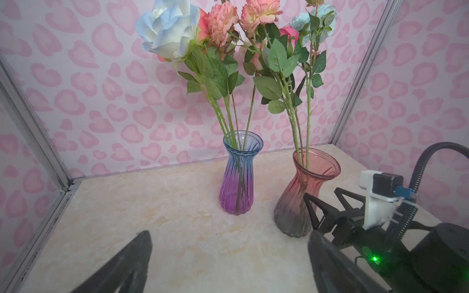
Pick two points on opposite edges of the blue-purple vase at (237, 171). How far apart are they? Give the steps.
Physical size ≈ 23.2 cm
Endpoints: (230, 213), (245, 130)
Size in pixels = √((245 − 230)² + (213 − 130)²) = 84 px
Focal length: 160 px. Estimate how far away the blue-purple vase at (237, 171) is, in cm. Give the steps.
Depth = focal length × physical size / size in pixels = 160 × 23.2 / 84 = 44.2 cm
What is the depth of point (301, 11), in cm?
54.9
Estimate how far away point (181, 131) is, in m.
0.630
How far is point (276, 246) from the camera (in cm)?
42.7
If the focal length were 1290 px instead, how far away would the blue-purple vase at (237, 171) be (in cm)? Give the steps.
Depth = focal length × physical size / size in pixels = 1290 × 23.2 / 84 = 356.3 cm
